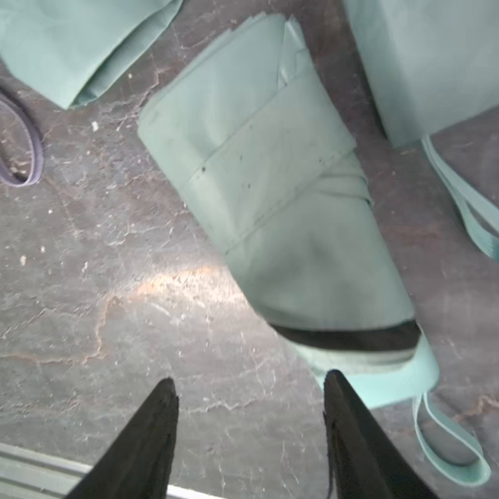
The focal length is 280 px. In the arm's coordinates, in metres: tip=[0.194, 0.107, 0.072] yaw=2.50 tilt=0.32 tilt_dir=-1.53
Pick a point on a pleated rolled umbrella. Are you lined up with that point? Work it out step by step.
Pleated rolled umbrella: at (285, 194)
Where the gripper would land: (271, 312)
Error right in the picture ≈ 0.009 m
Error up in the picture ≈ 0.064 m
Picture right, in the arm's axes = (cos(yaw), sin(yaw)) = (cos(2.50), sin(2.50)) = (-0.801, 0.598)
Picture up, in the arm's axes = (-sin(yaw), cos(yaw)) = (-0.598, -0.801)
Move = error right × picture right + error up × picture up = 0.009 × (-0.801, 0.598) + 0.064 × (-0.598, -0.801) = (-0.045, -0.046) m
Target = tip + move = (0.194, 0.107) + (-0.045, -0.046) = (0.149, 0.061) m
Length of the move = √((-0.045)² + (-0.046)²) = 0.064 m
Lined up (within 0.02 m)? 0.064 ≥ 0.02, so no
